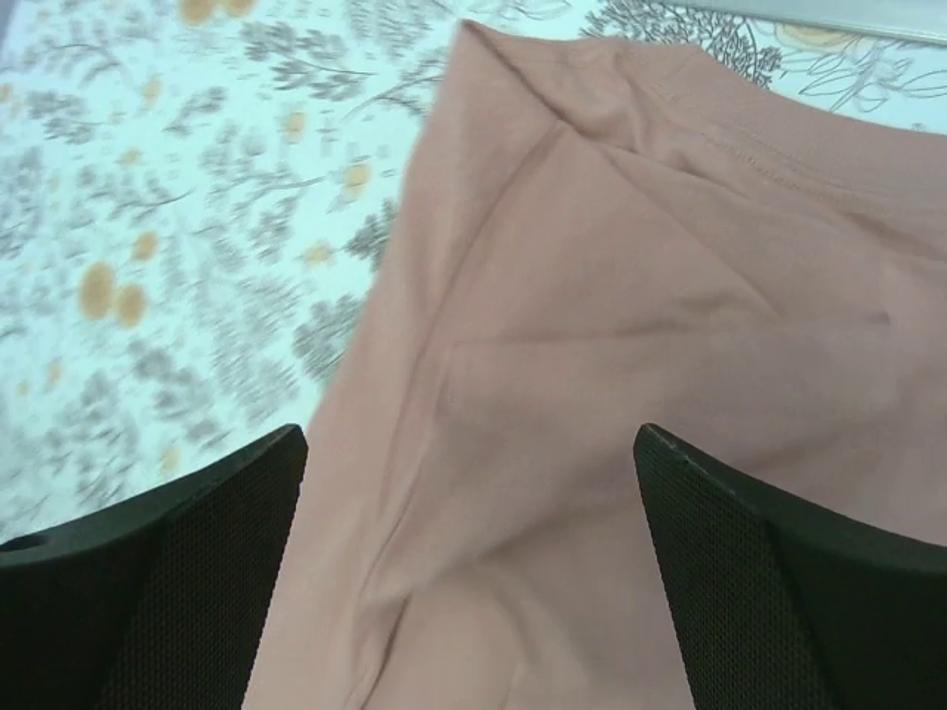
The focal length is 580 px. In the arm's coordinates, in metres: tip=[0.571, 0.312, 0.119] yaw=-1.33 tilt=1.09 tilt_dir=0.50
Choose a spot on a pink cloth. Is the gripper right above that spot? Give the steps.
Pink cloth: pixel (639, 237)
Where the gripper would land: (579, 443)
Gap right in the image ≈ 0.028 m
Gap up in the image ≈ 0.082 m
Image right, in the arm's axes = (cos(yaw), sin(yaw)) = (cos(-1.33), sin(-1.33)) = (0.238, -0.971)
Image up, in the arm's axes = (-sin(yaw), cos(yaw)) = (0.971, 0.238)
Move = gap right × image right + gap up × image up = 0.028 × (0.238, -0.971) + 0.082 × (0.971, 0.238) = (0.086, -0.008) m
New position = tip + move = (0.571, 0.312) + (0.086, -0.008) = (0.657, 0.304) m
Length of the move = √(0.086² + (-0.008)²) = 0.086 m
Lined up (within 0.02 m)? 0.086 ≥ 0.02, so no
